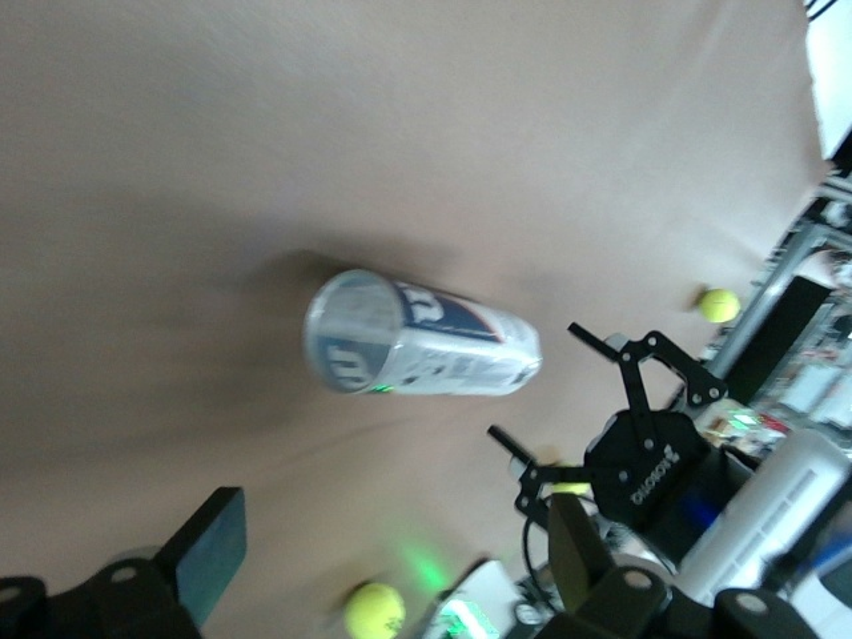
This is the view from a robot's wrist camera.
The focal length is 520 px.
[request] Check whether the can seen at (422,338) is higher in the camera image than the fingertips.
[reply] yes
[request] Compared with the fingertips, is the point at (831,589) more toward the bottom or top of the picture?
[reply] bottom
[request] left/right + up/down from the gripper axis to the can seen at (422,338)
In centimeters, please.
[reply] right: 0.6 / up: 4.3
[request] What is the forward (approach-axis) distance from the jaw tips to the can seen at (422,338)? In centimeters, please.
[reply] 13.3
